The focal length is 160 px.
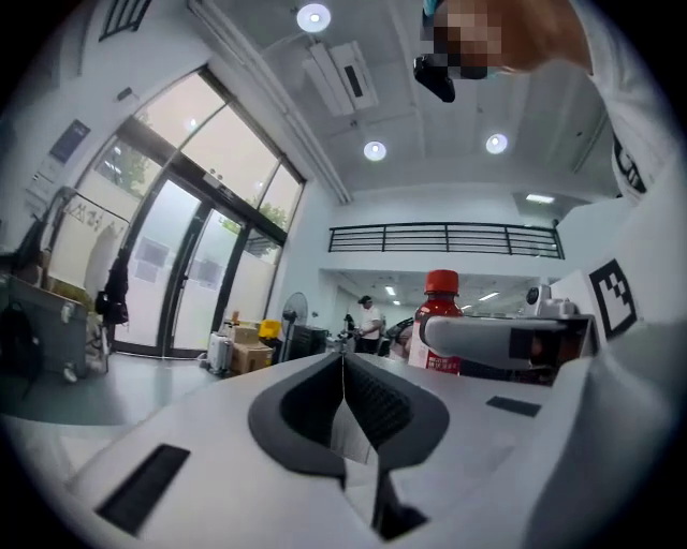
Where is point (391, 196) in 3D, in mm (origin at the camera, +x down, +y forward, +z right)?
(-2161, 4172, 1384)

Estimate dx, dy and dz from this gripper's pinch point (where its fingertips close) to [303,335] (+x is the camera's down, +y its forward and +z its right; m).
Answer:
(1.125, 2.874, -0.745)

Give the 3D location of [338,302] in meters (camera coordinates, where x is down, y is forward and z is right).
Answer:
(1.008, 5.611, -0.099)

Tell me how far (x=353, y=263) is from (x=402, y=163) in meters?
3.469

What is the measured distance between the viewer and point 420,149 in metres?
3.632

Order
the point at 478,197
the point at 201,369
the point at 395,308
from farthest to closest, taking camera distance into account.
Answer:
the point at 395,308 → the point at 478,197 → the point at 201,369

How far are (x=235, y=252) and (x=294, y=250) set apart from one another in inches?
48.97

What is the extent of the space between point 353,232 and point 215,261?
330.2 centimetres

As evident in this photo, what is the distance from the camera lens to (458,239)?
10.435 feet

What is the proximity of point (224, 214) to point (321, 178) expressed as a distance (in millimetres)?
2669

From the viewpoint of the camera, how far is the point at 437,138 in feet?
10.672

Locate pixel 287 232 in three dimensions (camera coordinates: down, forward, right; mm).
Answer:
(-955, 3520, -1230)

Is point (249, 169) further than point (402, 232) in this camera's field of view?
No

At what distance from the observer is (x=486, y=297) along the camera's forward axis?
4.056 meters

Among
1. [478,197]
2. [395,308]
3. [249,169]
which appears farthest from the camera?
[395,308]

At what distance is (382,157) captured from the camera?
3245 mm

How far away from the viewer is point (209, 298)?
6.898 ft

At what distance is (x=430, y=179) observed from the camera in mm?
3779

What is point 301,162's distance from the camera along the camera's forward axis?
334.2cm

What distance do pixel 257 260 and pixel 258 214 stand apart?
0.859 meters

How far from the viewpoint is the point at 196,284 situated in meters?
1.920

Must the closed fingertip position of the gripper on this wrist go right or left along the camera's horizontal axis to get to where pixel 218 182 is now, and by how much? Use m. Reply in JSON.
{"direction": "left", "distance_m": 1.932}

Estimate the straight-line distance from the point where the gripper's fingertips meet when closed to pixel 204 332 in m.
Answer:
2.956

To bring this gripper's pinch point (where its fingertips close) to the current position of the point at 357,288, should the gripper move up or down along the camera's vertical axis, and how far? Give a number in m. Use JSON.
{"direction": "down", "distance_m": 0.549}

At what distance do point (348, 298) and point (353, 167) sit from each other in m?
4.692

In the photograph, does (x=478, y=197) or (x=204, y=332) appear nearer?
(x=204, y=332)
